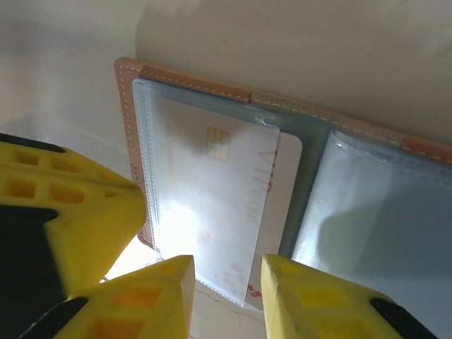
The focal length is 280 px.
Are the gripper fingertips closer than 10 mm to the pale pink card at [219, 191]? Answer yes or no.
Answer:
no
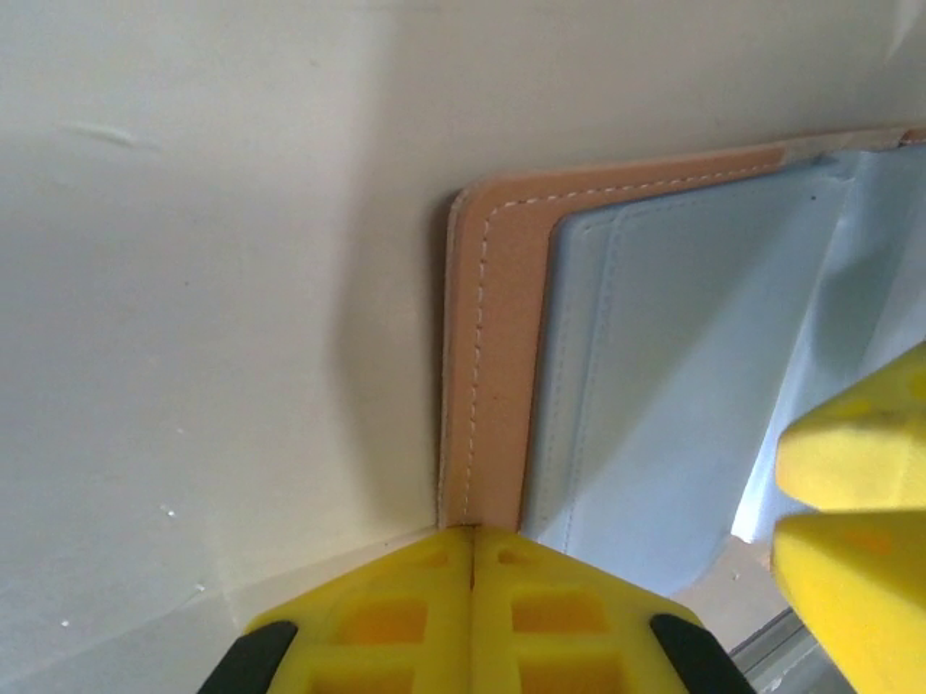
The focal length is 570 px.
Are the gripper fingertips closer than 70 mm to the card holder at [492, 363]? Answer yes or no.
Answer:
yes
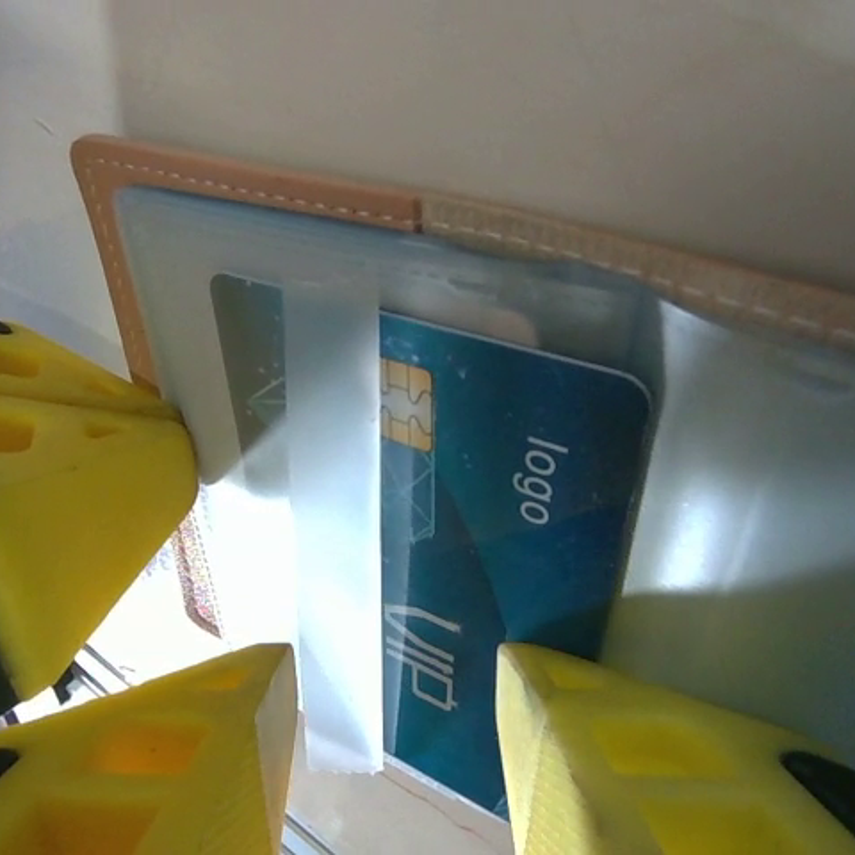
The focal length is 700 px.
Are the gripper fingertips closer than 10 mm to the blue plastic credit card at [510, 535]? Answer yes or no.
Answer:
no
